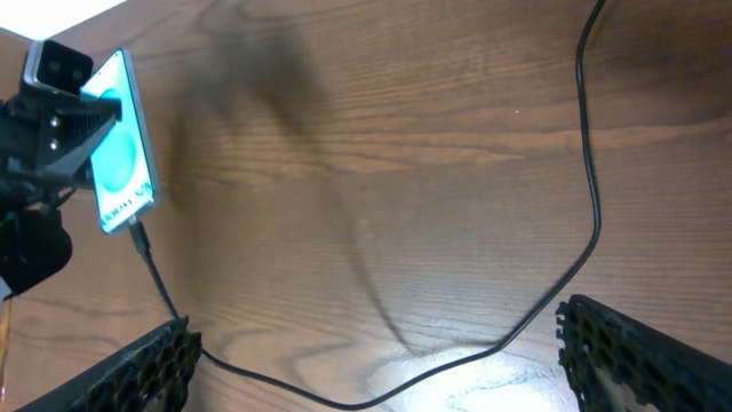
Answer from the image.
[request] remaining fingertip advance to the phone at (122, 161), in cm? Answer in JSON.
[reply] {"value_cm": 20.0}
[request] Camera view: the phone at (122, 161) left or right of the gripper? Answer in JSON.
[reply] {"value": "left"}
